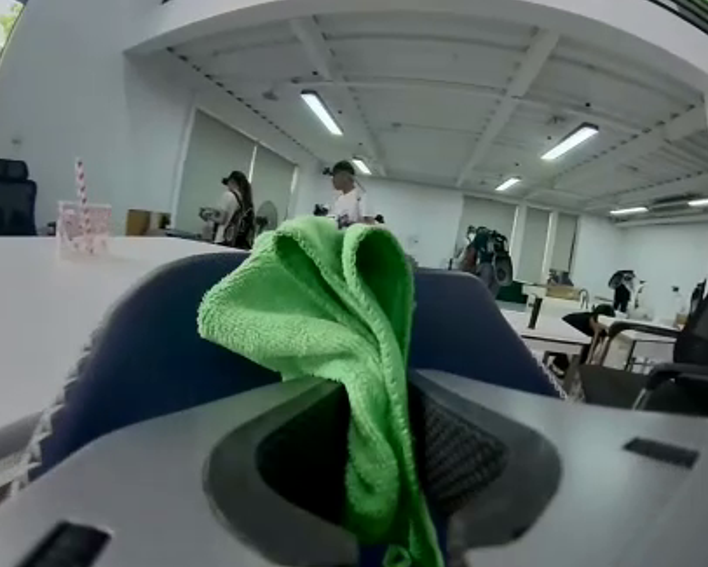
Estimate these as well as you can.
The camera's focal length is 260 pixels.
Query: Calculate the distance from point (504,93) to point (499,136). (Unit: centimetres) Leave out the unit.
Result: 128.4
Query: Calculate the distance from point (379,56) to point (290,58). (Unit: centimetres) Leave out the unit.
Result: 101.9
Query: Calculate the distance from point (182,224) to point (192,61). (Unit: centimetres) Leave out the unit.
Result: 220.2
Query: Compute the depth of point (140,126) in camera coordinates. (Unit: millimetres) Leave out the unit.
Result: 2261
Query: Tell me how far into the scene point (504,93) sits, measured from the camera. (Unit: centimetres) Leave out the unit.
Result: 211.6
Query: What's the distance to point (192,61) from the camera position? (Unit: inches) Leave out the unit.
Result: 91.5
